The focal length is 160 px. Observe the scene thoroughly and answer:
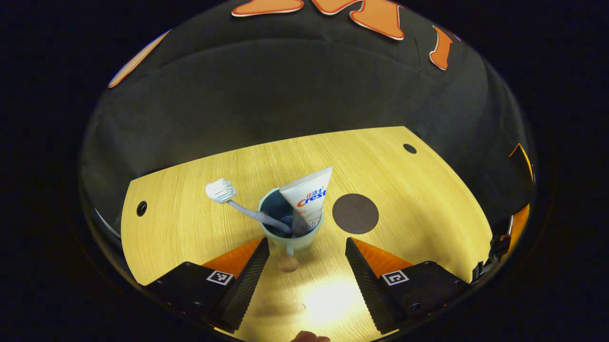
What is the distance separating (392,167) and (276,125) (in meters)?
0.35

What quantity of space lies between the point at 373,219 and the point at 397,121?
0.46 metres

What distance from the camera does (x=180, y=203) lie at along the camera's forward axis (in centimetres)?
28.2

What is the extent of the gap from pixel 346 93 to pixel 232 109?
275mm

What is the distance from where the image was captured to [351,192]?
0.33m

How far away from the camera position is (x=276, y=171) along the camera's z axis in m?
0.37

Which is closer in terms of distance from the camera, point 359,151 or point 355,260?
point 355,260

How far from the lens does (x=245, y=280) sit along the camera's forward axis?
73mm

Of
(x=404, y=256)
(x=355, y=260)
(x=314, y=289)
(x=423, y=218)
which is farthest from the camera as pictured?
(x=423, y=218)

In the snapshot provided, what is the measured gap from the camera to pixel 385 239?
0.25m

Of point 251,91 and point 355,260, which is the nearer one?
point 355,260

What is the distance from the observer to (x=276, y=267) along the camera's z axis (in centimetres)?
21.5

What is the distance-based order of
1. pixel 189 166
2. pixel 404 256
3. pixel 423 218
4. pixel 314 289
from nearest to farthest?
1. pixel 314 289
2. pixel 404 256
3. pixel 423 218
4. pixel 189 166

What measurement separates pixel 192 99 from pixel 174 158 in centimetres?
22.3

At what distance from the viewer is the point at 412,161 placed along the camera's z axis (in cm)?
42.5

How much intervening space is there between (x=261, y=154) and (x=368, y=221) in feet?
1.07

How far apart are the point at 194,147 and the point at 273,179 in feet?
0.80

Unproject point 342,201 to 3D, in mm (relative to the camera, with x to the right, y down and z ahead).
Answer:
(80, 63, 308)

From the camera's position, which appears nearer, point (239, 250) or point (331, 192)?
point (239, 250)

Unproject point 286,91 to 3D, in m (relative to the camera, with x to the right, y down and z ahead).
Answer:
(-0.038, -0.205, 0.283)

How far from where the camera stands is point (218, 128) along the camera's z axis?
1.008 feet

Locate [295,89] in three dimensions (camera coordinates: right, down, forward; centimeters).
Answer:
(-1.9, -21.2, 28.3)

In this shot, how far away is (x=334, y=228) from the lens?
0.27m
